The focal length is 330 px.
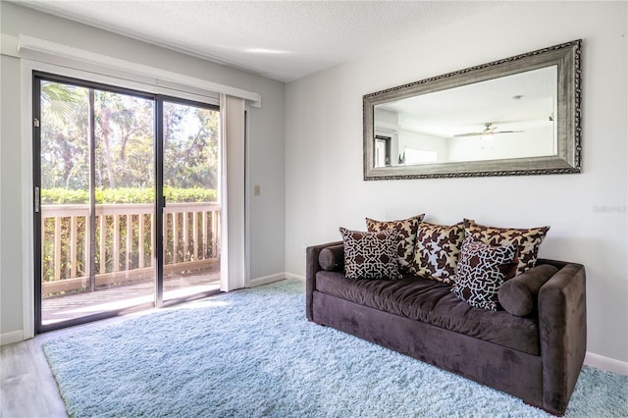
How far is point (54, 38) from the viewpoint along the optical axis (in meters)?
2.60

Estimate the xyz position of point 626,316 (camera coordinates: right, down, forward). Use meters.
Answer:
(1.94, 0.67, 2.05)

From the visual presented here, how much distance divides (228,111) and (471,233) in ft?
8.95

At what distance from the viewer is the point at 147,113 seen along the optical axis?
10.5 ft

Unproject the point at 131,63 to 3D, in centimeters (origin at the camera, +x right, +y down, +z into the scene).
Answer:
(-163, -130, 297)

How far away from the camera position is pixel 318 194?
395 cm

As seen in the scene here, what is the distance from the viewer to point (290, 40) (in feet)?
10.0

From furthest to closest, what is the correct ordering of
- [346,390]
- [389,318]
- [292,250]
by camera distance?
[292,250]
[389,318]
[346,390]

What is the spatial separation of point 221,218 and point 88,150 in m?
1.37

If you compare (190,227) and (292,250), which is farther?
(292,250)

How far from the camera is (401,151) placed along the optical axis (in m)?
3.14

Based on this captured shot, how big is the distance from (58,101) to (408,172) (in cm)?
304

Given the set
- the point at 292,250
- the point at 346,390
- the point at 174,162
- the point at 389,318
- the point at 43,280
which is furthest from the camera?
the point at 292,250

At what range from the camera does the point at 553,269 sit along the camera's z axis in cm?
206

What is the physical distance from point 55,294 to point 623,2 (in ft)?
15.1

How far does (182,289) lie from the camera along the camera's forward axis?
11.6ft

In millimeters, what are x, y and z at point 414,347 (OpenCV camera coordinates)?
(652, 900, 2148)

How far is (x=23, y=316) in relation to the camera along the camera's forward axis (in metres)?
2.51

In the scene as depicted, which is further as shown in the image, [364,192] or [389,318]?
[364,192]

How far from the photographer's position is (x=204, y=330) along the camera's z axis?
2670mm

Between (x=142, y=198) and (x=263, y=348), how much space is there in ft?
6.17

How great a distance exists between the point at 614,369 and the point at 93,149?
419 centimetres

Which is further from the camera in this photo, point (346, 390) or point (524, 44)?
point (524, 44)
